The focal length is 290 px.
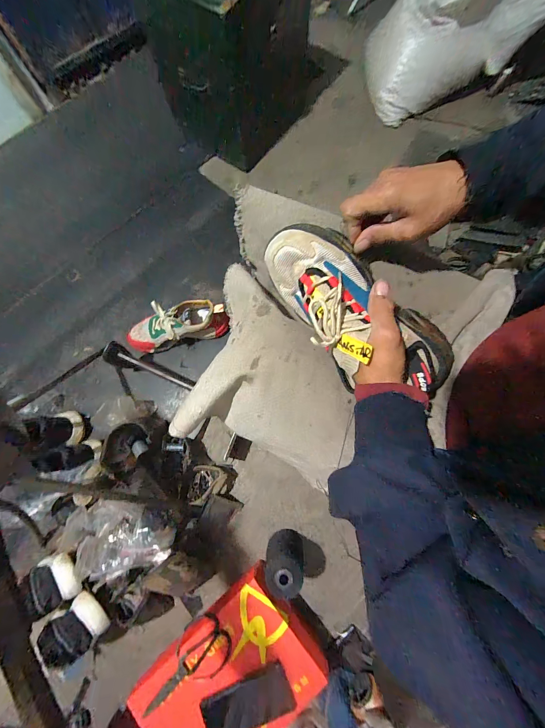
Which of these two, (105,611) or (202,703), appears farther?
(105,611)

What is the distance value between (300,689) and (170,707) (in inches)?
9.50

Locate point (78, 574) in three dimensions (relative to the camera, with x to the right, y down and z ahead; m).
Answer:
(-0.377, 0.407, 0.559)

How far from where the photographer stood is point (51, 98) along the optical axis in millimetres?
985

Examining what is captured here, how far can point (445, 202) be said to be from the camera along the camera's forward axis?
28.7 centimetres

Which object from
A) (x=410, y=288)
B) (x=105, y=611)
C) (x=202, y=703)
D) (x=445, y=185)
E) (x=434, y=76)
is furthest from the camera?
(x=434, y=76)

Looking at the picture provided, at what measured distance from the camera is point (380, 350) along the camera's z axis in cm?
28.4

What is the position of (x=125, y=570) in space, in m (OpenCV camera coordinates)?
(-0.296, 0.414, 0.580)

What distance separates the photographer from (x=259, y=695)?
1.749 feet

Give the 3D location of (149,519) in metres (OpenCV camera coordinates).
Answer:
(-0.264, 0.333, 0.616)

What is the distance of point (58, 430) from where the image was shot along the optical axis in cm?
72.1

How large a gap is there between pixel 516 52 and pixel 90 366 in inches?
57.62

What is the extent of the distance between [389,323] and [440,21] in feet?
3.302

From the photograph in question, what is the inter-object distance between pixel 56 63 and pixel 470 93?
1.383 m

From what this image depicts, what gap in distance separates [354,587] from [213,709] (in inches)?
13.34

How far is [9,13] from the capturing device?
2.731 ft

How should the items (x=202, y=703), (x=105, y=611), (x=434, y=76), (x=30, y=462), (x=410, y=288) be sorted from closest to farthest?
(x=410, y=288) < (x=202, y=703) < (x=105, y=611) < (x=30, y=462) < (x=434, y=76)

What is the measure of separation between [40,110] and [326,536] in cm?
160.1

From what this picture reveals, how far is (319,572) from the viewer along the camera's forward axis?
2.170 ft

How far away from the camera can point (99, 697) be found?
0.612 metres

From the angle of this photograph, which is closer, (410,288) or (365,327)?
(365,327)

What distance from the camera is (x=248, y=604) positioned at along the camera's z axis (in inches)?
22.35

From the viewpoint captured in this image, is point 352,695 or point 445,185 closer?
point 445,185
